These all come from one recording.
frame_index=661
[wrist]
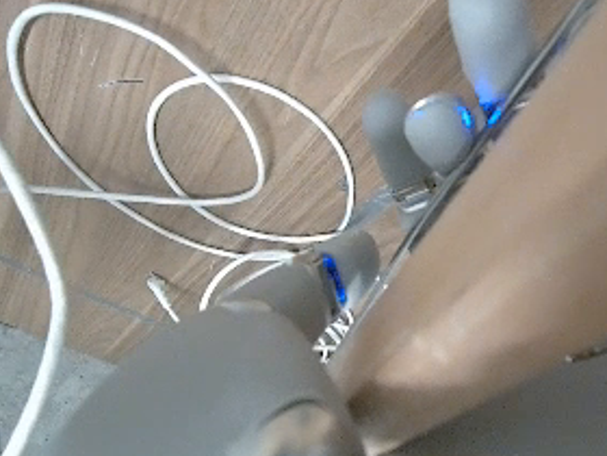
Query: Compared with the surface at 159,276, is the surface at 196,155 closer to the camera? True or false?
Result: true
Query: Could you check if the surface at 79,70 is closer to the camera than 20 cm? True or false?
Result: false
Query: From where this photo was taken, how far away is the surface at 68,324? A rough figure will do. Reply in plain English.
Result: Roughly 79 cm.
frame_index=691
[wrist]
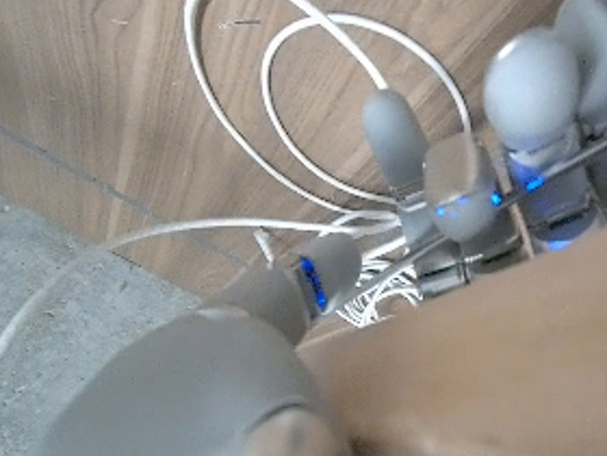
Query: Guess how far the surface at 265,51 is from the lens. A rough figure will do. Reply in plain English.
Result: 36 cm, roughly.
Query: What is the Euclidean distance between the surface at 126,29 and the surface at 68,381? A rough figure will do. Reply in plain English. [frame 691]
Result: Best guess: 56 cm.
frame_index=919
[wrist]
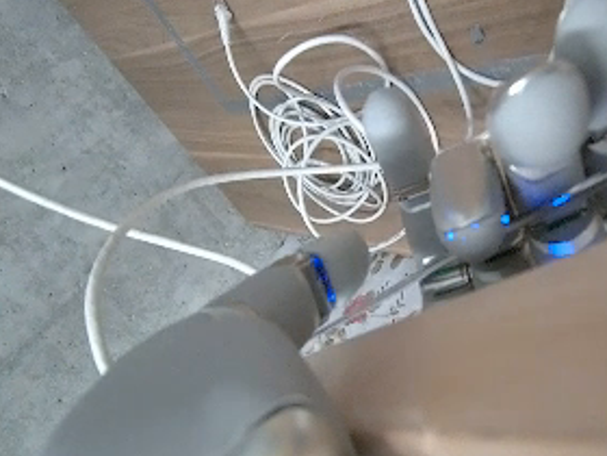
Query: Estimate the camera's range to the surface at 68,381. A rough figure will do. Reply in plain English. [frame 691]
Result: 81 cm.
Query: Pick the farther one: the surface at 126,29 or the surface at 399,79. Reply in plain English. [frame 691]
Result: the surface at 126,29
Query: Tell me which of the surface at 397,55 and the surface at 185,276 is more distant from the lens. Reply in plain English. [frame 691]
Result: The surface at 185,276 sits farther back.
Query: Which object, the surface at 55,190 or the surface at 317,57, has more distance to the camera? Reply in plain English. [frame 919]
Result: It would be the surface at 55,190.
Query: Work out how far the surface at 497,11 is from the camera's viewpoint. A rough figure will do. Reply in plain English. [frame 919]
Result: It's 33 cm away.
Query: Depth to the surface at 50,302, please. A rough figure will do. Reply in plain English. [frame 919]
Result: 82 cm from the camera.
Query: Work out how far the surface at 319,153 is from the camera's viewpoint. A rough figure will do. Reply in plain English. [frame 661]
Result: Estimated at 38 cm.
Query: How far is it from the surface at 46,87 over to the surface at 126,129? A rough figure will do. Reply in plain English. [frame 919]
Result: About 11 cm.
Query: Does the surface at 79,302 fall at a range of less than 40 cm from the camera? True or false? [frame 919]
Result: false
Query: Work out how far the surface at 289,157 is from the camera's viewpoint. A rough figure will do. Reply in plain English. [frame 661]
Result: I'd estimate 39 cm.
